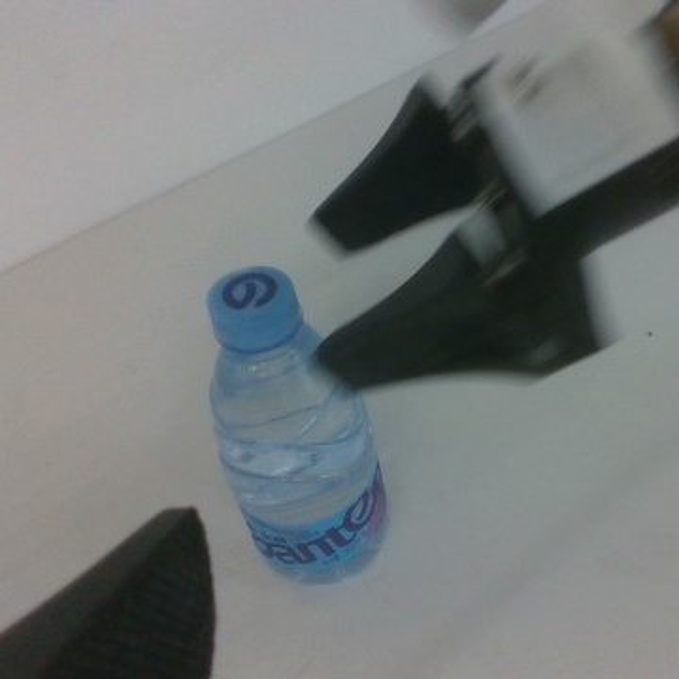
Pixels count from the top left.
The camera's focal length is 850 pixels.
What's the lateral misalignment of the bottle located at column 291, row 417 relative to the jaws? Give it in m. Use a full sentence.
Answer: The side-to-side move that centers the gripper on the bottle located at column 291, row 417 is 0.063 m left.
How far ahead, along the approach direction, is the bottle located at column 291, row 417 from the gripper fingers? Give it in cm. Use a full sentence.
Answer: The bottle located at column 291, row 417 lies ahead of the gripper tips, along the gripper axis, by 17.8 cm.
